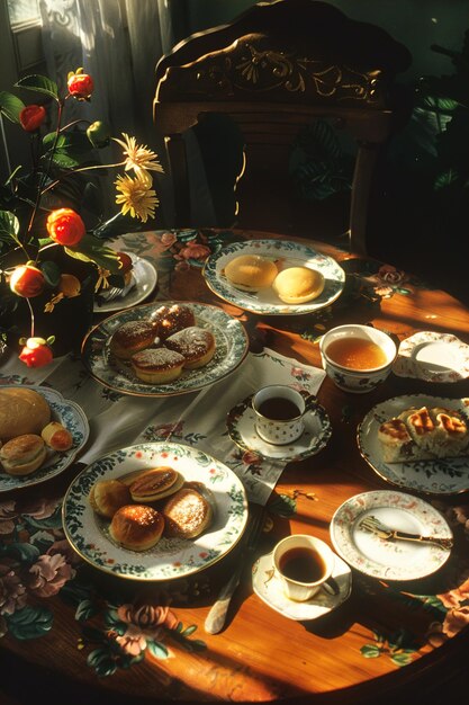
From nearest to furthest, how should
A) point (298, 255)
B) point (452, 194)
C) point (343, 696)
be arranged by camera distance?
point (343, 696) < point (298, 255) < point (452, 194)

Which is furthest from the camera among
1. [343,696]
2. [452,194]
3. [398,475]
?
[452,194]

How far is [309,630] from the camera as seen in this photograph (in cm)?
91

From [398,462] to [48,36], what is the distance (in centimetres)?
175

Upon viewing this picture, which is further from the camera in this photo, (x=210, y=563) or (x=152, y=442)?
(x=152, y=442)

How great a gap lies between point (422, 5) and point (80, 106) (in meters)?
1.29

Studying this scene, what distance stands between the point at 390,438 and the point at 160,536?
1.30ft

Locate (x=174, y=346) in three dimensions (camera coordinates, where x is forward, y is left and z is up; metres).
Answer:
(1.31, 0.11, 0.01)

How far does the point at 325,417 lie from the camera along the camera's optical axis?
122cm

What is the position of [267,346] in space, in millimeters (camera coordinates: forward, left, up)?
(1417, -64, 12)

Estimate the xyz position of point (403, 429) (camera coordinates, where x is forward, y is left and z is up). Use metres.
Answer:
(1.16, -0.27, -0.12)

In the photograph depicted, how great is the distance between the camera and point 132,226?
1256mm

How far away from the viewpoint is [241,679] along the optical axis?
85 centimetres

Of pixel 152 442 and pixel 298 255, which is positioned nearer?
pixel 152 442

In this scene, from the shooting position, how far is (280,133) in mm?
1833

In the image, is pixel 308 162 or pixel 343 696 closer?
pixel 343 696

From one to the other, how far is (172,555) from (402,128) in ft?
7.27

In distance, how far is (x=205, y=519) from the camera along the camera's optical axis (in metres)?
1.00

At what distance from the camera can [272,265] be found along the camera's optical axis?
61.4 inches

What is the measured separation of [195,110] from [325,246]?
494mm

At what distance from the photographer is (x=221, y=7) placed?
2.88 meters

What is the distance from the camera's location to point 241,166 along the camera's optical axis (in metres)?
3.05

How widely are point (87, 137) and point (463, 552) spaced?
88cm
